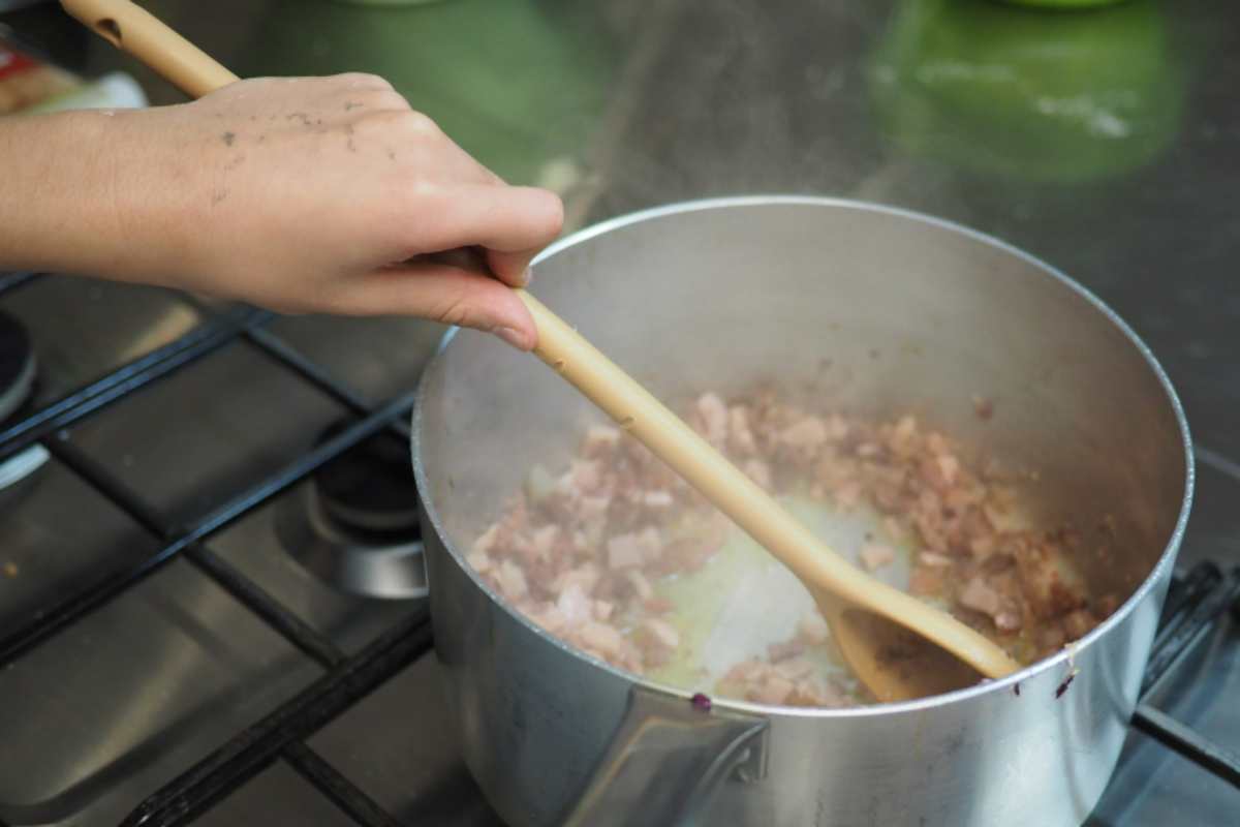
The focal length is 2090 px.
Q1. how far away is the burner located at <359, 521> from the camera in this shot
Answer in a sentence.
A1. By my estimate, the burner located at <359, 521> is 75 centimeters from the camera.

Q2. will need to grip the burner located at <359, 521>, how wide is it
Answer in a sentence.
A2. The burner located at <359, 521> is roughly 6 centimeters across.

